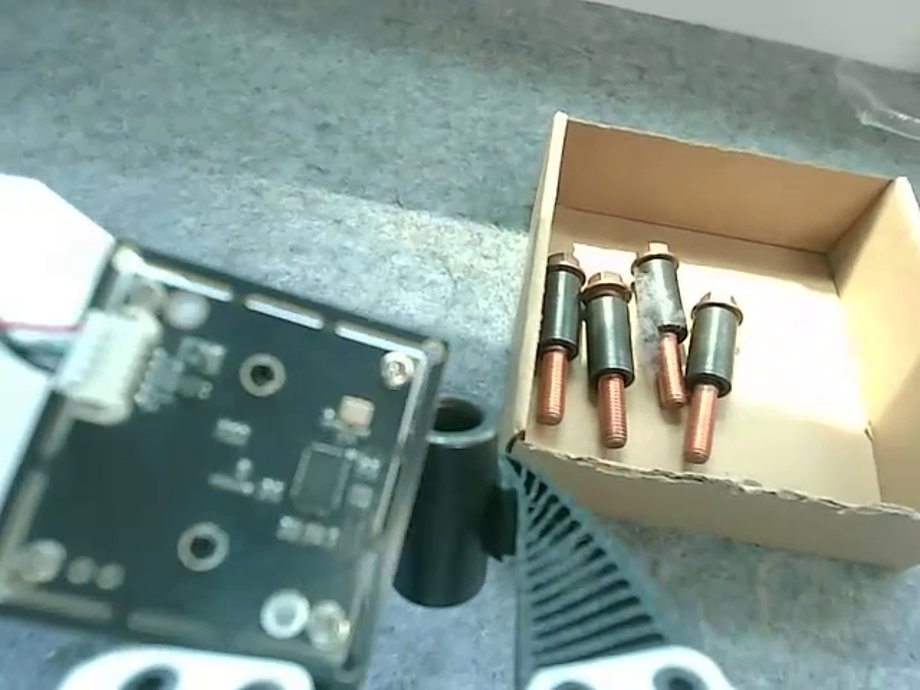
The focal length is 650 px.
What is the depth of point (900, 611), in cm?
22.3
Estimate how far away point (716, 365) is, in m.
0.249
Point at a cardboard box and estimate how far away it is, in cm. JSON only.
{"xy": [812, 470], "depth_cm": 24.9}
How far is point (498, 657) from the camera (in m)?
0.201
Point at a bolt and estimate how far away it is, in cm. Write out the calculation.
Location: (605, 295)
Edges: (588, 361), (633, 359)
Span in pixels = sqrt((633 - 588)^2 + (361 - 359)^2) = 45 px
Physical span ≈ 1.7 cm
Depth = focal length * physical span / span in pixels = 650 * 1.7 / 45 = 24.6 cm
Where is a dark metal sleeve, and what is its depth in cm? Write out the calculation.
Location: (442, 561)
Edges: (433, 606), (480, 408)
Span in pixels = sqrt((480 - 433)^2 + (606 - 408)^2) = 204 px
Physical span ≈ 3.6 cm
Depth = focal length * physical span / span in pixels = 650 * 3.6 / 204 = 11.5 cm
